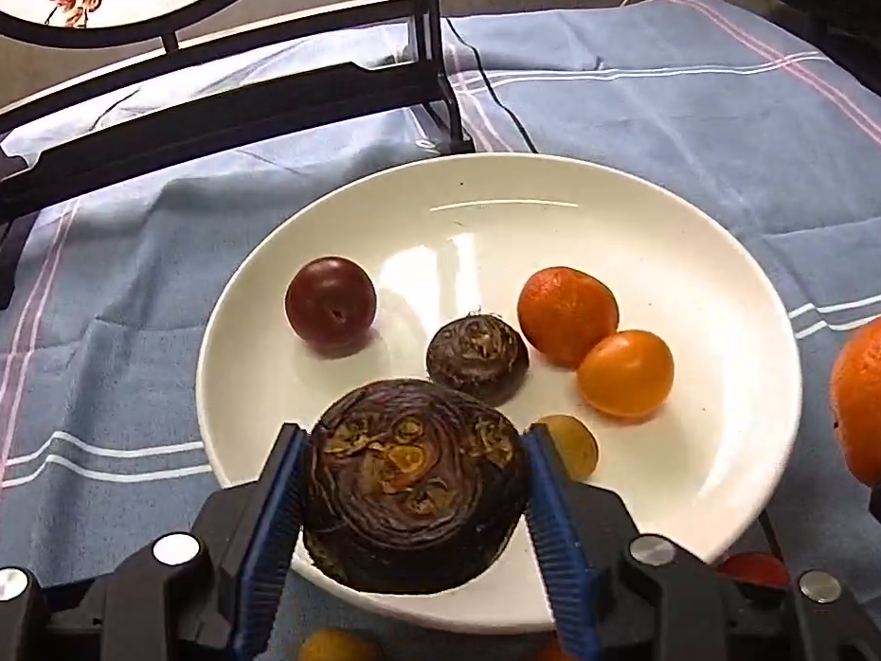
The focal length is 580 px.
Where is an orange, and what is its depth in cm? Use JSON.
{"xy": [565, 312], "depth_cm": 23.2}
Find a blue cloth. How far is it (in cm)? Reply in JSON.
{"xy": [70, 393], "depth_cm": 24.9}
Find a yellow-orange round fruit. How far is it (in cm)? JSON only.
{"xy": [628, 372], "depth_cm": 20.9}
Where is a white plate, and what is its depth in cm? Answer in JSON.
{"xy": [449, 235], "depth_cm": 31.8}
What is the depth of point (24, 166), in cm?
38.6
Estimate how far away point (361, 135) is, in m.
0.43
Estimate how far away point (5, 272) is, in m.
0.34
